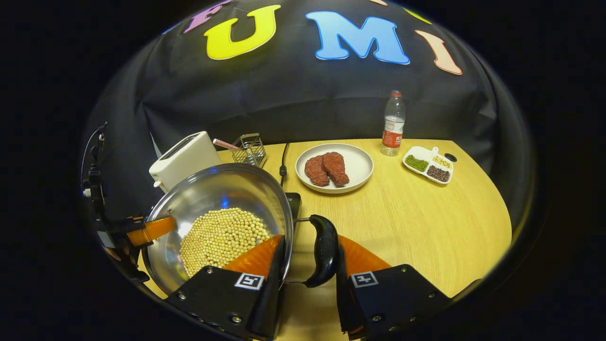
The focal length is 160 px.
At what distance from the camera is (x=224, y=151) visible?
1.919ft

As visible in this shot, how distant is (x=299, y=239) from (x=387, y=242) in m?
0.161

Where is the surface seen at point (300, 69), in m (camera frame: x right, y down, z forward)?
(-0.010, -0.384, 0.384)

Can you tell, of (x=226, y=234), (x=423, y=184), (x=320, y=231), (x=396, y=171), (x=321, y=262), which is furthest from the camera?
(x=396, y=171)

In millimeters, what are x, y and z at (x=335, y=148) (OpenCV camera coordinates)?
(100, -90, 463)

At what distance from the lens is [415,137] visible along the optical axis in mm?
475

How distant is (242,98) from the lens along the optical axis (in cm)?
46.0

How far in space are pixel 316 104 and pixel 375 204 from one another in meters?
0.397

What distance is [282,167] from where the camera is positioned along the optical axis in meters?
0.408

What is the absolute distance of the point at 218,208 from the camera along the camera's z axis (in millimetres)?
230

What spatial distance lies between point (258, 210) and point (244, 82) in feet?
1.631

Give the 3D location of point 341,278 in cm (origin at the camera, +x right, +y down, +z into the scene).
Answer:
(2.2, 6.9, 6.7)

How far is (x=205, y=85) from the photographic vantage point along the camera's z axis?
0.403 metres

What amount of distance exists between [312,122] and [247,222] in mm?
442

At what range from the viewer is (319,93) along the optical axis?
43.7 cm

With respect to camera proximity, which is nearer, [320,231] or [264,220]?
[320,231]

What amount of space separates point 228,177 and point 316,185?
0.200 meters

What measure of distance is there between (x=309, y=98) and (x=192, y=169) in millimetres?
434

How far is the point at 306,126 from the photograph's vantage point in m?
0.528

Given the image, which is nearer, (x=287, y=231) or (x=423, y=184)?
(x=287, y=231)

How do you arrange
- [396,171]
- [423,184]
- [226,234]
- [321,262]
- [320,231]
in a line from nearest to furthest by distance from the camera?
[321,262], [320,231], [226,234], [423,184], [396,171]

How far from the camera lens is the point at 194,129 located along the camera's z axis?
0.541 m

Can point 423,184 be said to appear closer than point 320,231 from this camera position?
No
